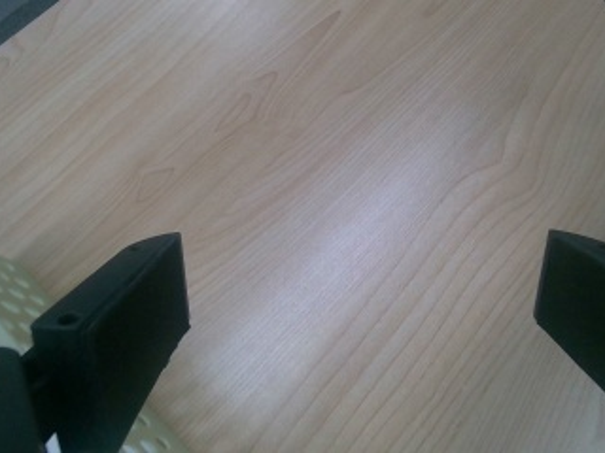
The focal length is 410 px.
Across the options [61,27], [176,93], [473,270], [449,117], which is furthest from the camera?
[61,27]

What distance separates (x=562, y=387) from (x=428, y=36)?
0.791 feet

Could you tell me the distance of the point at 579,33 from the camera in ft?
0.92

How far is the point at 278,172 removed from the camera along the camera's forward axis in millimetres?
265

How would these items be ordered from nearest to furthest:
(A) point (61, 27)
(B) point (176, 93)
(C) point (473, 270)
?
(C) point (473, 270) < (B) point (176, 93) < (A) point (61, 27)

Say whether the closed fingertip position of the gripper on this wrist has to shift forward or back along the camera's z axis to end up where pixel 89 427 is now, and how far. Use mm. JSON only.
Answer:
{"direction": "back", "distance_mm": 50}

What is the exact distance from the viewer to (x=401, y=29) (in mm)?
296

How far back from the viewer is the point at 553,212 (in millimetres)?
239

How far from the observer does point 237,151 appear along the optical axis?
10.75 inches

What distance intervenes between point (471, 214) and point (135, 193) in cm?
21.2

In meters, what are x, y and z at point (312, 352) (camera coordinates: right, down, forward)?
(0.006, 0.069, 0.226)

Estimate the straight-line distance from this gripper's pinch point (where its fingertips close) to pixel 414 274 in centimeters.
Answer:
13.3

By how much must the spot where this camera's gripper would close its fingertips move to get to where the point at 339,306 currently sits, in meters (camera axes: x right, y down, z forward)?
(0.007, 0.038, 0.120)

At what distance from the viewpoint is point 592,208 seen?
9.35 inches

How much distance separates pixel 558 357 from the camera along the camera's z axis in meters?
0.21

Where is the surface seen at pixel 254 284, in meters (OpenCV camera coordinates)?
(-0.028, 0.034, 0.242)

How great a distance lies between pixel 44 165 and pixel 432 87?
269 millimetres

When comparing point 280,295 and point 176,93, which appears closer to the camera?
point 280,295

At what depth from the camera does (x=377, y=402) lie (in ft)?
0.70

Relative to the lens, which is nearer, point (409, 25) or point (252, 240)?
point (252, 240)

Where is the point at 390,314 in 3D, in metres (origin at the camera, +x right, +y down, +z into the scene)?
(0.049, 0.049, 0.229)

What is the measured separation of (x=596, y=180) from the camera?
0.24 meters

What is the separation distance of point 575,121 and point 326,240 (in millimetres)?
180

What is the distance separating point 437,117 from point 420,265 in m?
0.10

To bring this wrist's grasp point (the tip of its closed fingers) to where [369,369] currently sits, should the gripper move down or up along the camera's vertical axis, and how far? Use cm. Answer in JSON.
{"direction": "down", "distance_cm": 7.0}

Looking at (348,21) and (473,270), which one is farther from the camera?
(348,21)
